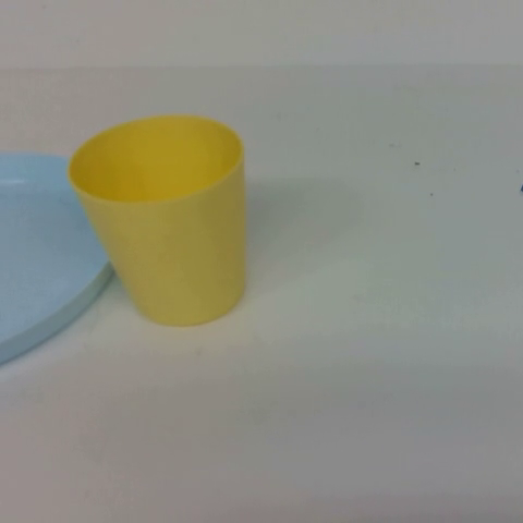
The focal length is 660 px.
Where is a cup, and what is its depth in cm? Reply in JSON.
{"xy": [166, 219], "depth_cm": 27.0}
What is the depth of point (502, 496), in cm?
24.4
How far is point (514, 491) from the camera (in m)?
0.246
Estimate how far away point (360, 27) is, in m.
0.522
